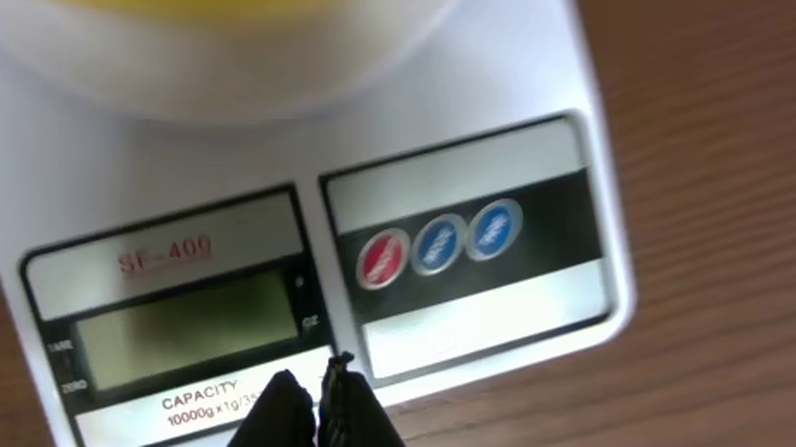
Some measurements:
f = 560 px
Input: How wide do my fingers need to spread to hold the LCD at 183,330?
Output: Approximately 1.7 cm.
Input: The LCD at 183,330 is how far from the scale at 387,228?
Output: 5.5 cm
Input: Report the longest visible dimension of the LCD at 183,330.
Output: I'd put the LCD at 183,330 at 5.1 cm.
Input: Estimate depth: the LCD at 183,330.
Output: The camera is 13.6 cm from the LCD at 183,330.
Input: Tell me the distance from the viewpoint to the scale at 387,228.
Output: Roughly 13.8 cm from the viewpoint.
